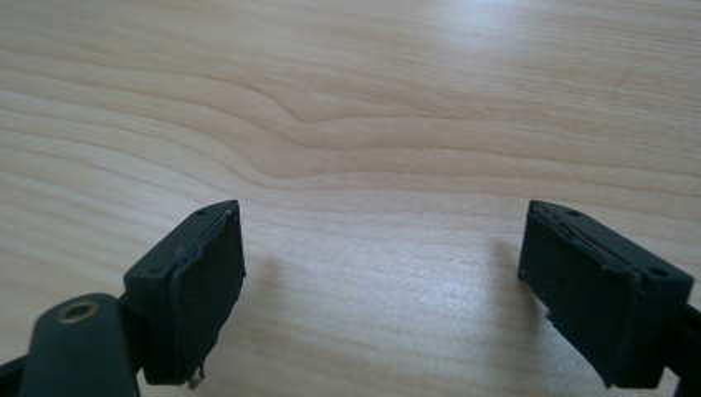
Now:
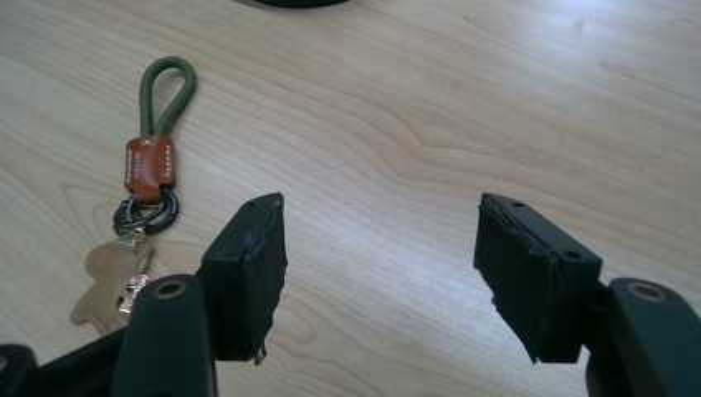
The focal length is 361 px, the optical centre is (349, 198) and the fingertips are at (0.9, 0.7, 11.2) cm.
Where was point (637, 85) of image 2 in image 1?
out of view
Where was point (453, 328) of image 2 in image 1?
out of view
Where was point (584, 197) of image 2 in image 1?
[548, 148]
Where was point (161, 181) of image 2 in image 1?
out of view
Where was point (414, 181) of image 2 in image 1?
[294, 177]
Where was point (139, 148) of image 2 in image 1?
out of view
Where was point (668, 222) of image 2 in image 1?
[674, 158]
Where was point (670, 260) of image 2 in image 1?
[696, 213]
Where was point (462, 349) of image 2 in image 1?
out of view
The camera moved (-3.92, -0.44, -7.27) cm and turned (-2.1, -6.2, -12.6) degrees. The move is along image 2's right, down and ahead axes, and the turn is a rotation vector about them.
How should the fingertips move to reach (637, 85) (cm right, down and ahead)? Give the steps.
Same point in image 1: out of view, so can't triangulate
Depth by eye ≈ 21.6 cm
Right of the camera ≈ 17.4 cm
Down from the camera ≈ -6.8 cm
From the fingertips = (right, down, depth) − fingertips = (17.4, -6.8, 21.6) − (0.9, 0.7, 11.2) = (16.5, -7.5, 10.4) cm
Between the fingers? no
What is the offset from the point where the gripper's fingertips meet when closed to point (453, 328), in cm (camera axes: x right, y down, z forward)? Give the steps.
Same point in image 1: out of view, so can't triangulate
Depth by eye ≈ 16.4 cm
Right of the camera = (x − centre x) × depth / focal length = (453 − 349) × 16.4 / 361 = 4.7 cm
Down from the camera = (y − centre y) × depth / focal length = (328 − 198) × 16.4 / 361 = 5.9 cm
From the fingertips = (right, down, depth) − fingertips = (4.7, 5.9, 16.4) − (0.9, 0.7, 11.2) = (3.8, 5.2, 5.2) cm
Between the fingers? no
